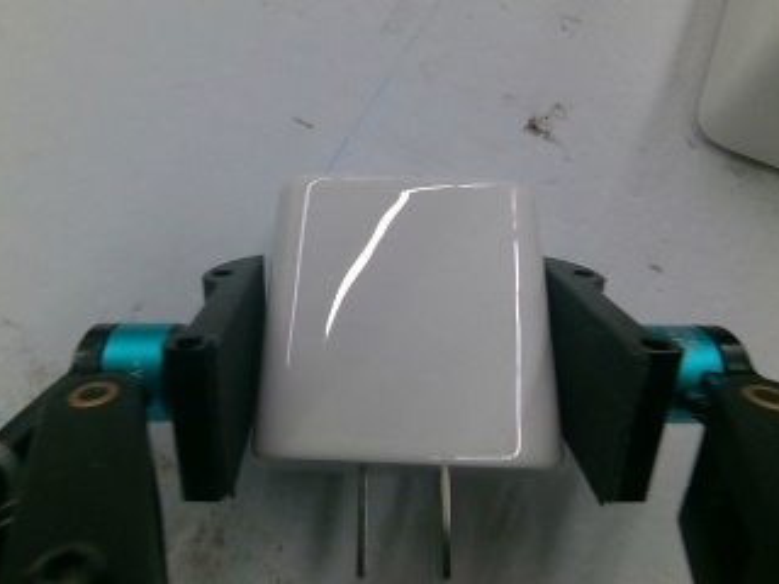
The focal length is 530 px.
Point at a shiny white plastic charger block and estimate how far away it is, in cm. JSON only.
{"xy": [410, 373], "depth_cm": 8.1}
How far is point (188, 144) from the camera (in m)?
0.13
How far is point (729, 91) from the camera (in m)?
0.12
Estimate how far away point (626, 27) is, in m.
0.15
